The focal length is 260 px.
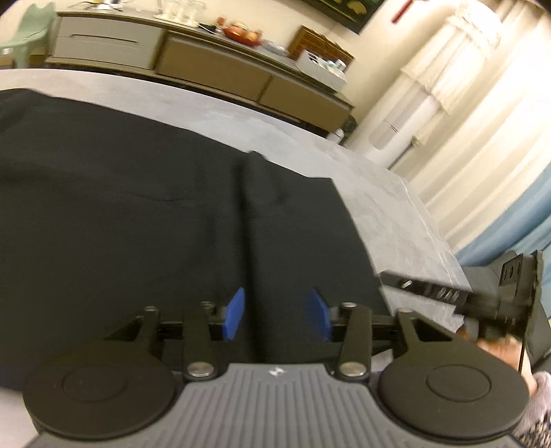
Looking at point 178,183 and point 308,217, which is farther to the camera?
point 308,217

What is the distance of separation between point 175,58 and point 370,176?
1072 millimetres

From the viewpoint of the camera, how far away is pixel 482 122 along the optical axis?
1.20m

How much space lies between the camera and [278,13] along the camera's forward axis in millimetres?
1131

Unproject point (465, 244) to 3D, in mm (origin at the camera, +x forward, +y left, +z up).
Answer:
(1394, -1282, -93)

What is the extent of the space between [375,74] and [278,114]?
3.077 ft

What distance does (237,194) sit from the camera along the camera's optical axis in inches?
10.95

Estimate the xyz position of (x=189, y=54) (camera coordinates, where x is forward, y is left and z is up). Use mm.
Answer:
(951, 426, 849)

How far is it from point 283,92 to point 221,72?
14.19 inches

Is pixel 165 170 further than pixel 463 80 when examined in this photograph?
No

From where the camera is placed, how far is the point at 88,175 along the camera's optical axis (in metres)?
0.19

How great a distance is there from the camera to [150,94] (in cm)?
32.5

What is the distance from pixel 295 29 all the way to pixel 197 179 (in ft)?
5.21

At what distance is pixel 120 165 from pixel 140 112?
0.12 metres

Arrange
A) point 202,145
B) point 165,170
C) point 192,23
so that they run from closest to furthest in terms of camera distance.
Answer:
point 165,170 → point 202,145 → point 192,23

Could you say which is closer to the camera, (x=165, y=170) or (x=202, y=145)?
(x=165, y=170)

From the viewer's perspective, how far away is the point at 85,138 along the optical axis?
20.8 centimetres

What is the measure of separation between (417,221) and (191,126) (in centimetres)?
54.1

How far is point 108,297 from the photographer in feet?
0.48

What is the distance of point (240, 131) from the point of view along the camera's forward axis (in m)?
0.38

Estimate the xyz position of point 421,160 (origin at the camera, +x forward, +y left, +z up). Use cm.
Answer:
(164.3, -107.4, 52.9)

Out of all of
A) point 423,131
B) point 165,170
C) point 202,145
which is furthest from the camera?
point 423,131

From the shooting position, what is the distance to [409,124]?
4.897ft
